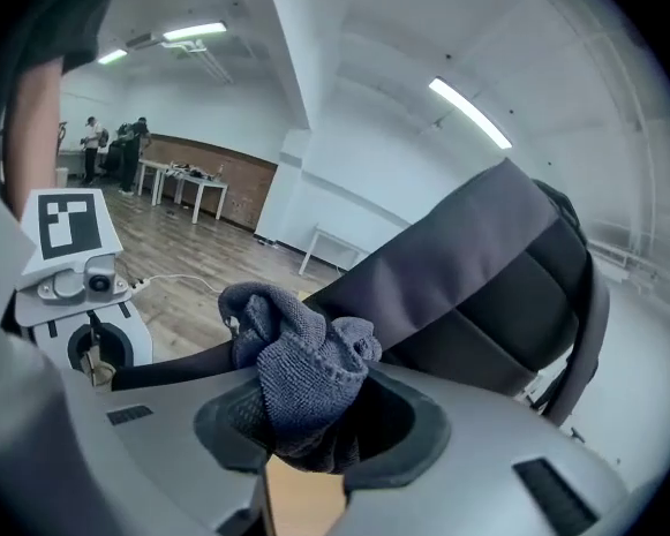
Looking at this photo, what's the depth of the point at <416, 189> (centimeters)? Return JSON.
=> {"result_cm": 299.7}
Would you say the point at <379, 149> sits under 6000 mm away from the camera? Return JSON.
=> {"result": true}
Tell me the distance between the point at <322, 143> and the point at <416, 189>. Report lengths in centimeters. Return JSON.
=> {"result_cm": 189.6}
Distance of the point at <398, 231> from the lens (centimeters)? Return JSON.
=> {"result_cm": 328.7}
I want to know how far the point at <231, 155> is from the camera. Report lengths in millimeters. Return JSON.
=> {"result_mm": 2677}
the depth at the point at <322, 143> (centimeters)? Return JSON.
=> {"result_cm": 267.0}
